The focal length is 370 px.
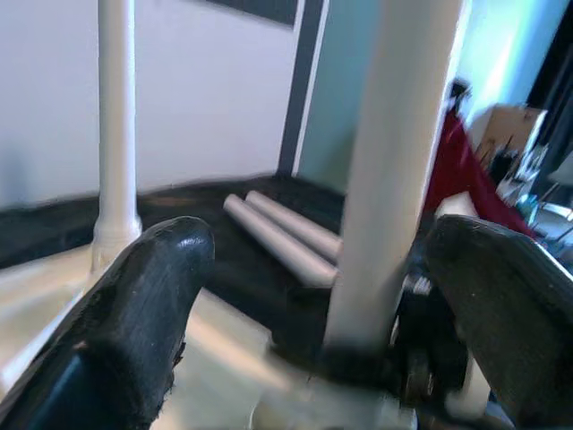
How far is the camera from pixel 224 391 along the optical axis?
290mm

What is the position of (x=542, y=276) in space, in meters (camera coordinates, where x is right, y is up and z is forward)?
(0.045, -0.011, 0.065)

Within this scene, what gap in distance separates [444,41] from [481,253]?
0.051 m

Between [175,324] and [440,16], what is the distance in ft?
0.295

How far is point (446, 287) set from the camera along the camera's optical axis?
0.292 ft

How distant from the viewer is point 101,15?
30.1 centimetres

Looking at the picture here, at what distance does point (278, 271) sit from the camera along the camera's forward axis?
0.547 meters

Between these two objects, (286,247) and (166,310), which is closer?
(166,310)

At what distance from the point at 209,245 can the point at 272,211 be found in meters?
0.618

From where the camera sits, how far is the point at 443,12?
8.3cm

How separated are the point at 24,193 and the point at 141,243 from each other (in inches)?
22.44

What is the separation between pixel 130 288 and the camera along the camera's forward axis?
6.3 centimetres

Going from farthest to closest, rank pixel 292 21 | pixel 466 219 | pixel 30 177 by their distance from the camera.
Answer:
pixel 292 21
pixel 30 177
pixel 466 219

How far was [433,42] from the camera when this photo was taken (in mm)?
86

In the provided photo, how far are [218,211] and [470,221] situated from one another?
665 millimetres

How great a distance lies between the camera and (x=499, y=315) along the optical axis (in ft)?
0.235

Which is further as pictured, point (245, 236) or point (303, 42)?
point (303, 42)

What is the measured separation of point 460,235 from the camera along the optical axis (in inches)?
3.47

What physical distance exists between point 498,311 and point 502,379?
0.014 metres

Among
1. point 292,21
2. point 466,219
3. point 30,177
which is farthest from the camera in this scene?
point 292,21

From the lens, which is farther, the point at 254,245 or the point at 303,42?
the point at 303,42

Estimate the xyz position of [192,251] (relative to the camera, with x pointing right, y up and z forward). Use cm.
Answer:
(-2.3, -0.8, 8.5)

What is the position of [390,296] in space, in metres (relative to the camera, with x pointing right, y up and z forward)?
(0.029, -0.023, 0.108)
